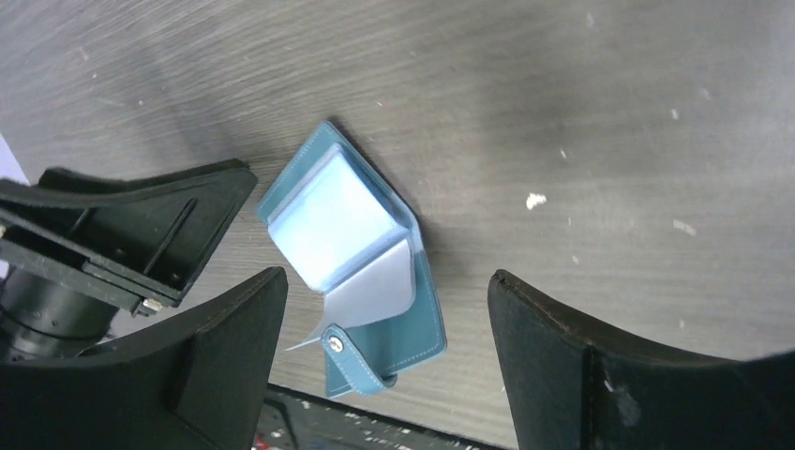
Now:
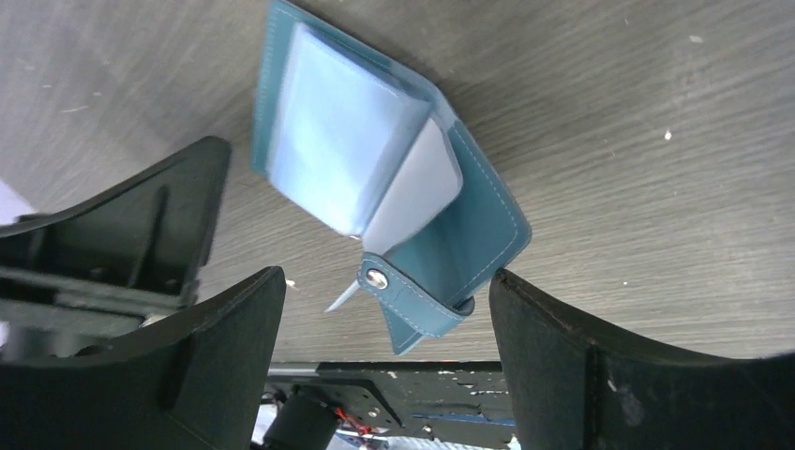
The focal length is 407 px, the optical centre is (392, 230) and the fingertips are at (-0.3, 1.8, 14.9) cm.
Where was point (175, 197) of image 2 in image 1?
[200, 209]
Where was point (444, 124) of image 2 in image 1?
[414, 248]
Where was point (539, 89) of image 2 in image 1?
[481, 247]
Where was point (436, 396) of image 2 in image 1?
[337, 433]
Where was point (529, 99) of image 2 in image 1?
[474, 251]
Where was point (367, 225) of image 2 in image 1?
[332, 289]
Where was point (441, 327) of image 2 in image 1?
[368, 388]
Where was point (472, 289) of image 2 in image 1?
[398, 368]
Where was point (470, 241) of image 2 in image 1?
[405, 335]
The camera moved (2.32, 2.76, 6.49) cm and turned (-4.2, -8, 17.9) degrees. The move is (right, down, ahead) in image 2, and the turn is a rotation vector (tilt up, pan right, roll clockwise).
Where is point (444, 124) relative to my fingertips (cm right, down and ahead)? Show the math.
Match in image 1: (414, 248)
Lens distortion: small
With the camera's turn undone = (414, 248) rotated by (4.2, 8, -17.9) degrees = (471, 202)
Parallax in y = 202 - 124 = 78 px
Pixels from centre = 202 - 230 = -28 px
Depth = (focal length × move down - pixels from centre × move ahead) / parallax = (407 × 2.76 - (-28) × 6.49) / 78 = (1123.32 - (-181.72)) / 78 = 1305.04 / 78 = 16.7 cm
Right of the camera = (x - centre x) × depth / focal length = (444 - 392) × 16.7 / 407 = 2.1 cm
Down from the camera = (y - centre y) × depth / focal length = (124 - 230) × 16.7 / 407 = -4.3 cm
Offset = (right, down, depth) - fingertips = (2.1, -4.3, 16.7) - (-0.3, 1.8, 14.9) = (2.4, -6.1, 1.8) cm
Between the fingers? no
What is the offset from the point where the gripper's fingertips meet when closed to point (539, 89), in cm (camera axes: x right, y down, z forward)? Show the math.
Match in image 1: (481, 247)
Lens distortion: small
With the camera's turn undone = (481, 247) rotated by (4.2, 8, -17.9) degrees = (538, 179)
Parallax in y = 179 - 89 = 90 px
Pixels from centre = 179 - 230 = -51 px
Depth = (focal length × move down - pixels from centre × move ahead) / parallax = (407 × 2.76 - (-51) × 6.49) / 90 = (1123.32 - (-330.99)) / 90 = 1454.31 / 90 = 16.2 cm
Right of the camera = (x - centre x) × depth / focal length = (539 - 392) × 16.2 / 407 = 5.9 cm
Down from the camera = (y - centre y) × depth / focal length = (89 - 230) × 16.2 / 407 = -5.6 cm
Offset = (right, down, depth) - fingertips = (5.9, -5.6, 16.2) - (-0.3, 1.8, 14.9) = (6.2, -7.4, 1.3) cm
Between the fingers? no
